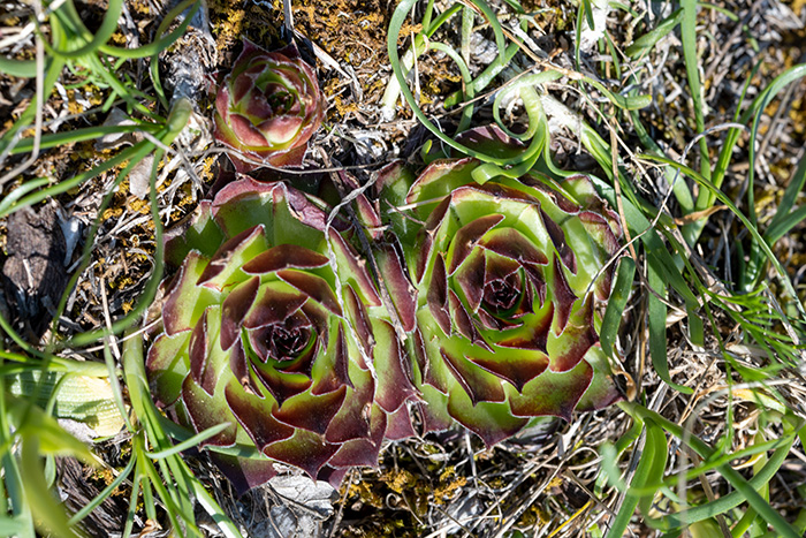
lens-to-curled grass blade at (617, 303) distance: 6.6 in
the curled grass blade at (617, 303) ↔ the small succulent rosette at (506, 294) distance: 1.1 in
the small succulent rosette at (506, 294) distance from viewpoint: 6.3 in
